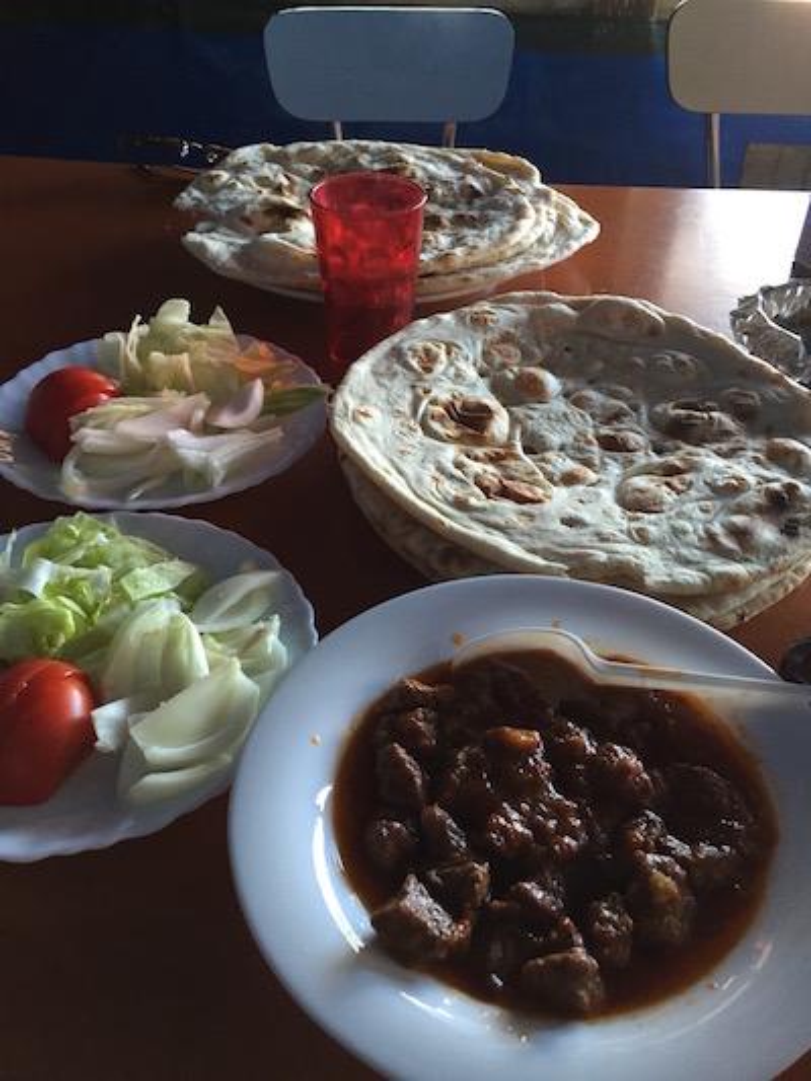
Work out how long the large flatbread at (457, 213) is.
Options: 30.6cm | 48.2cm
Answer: 30.6cm
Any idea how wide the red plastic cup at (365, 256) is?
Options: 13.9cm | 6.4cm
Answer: 6.4cm
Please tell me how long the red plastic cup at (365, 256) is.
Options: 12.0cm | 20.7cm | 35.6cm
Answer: 12.0cm
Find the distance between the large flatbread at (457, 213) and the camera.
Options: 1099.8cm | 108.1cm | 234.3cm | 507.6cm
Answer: 108.1cm
